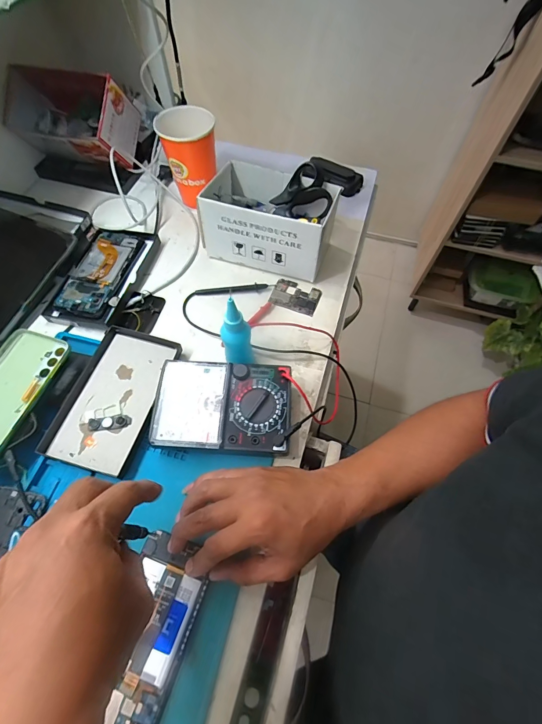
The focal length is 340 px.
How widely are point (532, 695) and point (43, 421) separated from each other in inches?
18.39

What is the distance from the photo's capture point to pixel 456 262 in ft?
3.867

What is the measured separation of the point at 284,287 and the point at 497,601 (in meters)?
0.409

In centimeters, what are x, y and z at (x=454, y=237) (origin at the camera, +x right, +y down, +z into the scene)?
(55.8, -37.7, 102.8)

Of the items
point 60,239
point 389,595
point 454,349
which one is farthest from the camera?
point 454,349

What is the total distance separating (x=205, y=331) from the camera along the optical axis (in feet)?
1.518

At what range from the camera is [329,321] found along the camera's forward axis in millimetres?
471

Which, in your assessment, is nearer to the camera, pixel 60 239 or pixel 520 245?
pixel 60 239

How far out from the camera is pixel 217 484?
325 millimetres

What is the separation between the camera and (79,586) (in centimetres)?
17.2

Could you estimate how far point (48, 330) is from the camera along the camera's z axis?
47.3cm

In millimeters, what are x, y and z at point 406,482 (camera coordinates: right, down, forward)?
(141, 125, 352)

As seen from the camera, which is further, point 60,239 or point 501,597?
point 60,239

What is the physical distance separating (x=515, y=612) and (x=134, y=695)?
30.0 cm

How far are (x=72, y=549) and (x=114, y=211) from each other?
55.5cm

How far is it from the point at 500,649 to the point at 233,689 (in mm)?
225

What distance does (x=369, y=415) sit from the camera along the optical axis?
116.9cm

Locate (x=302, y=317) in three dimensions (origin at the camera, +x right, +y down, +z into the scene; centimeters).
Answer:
(4.5, -6.3, 47.7)

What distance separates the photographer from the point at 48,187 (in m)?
0.627

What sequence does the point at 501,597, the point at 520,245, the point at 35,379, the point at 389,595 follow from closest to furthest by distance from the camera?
the point at 501,597, the point at 389,595, the point at 35,379, the point at 520,245

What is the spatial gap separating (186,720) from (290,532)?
174 millimetres

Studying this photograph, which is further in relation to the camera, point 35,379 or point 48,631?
point 35,379

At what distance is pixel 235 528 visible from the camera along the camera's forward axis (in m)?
0.290
